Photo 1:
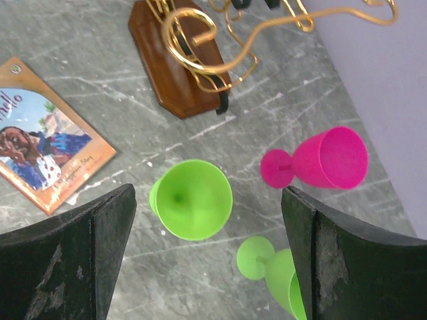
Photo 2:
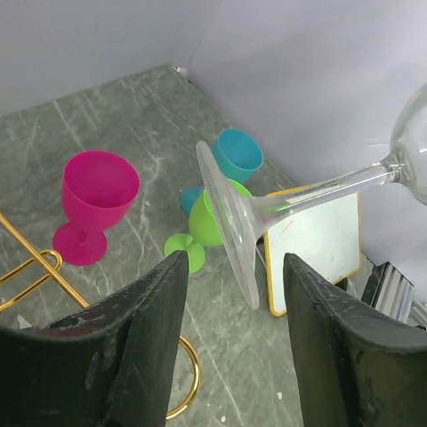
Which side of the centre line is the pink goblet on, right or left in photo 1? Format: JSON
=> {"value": "right"}
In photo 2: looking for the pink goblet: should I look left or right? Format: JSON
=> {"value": "left"}
